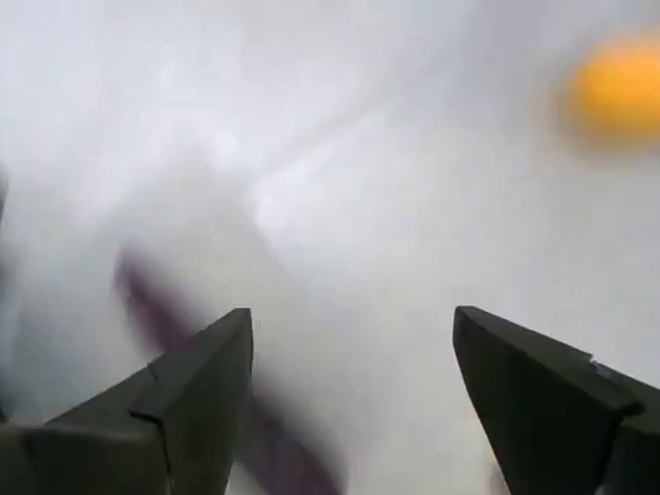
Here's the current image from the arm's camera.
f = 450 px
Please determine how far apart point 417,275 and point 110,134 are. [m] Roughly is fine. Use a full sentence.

A string stretched from point 417,275 to point 110,134 would measure 0.21 metres.

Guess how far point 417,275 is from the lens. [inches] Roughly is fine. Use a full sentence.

From the lens, point 417,275 is about 11 inches away.

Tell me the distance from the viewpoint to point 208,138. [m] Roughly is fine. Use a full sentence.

The distance between the lens and point 208,138 is 0.27 metres.

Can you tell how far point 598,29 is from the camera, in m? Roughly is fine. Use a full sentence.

The camera sees point 598,29 at a depth of 0.32 metres.

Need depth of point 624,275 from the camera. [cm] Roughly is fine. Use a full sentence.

Looking through the camera, point 624,275 is about 30 centimetres away.

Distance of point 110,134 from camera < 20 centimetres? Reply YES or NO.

NO

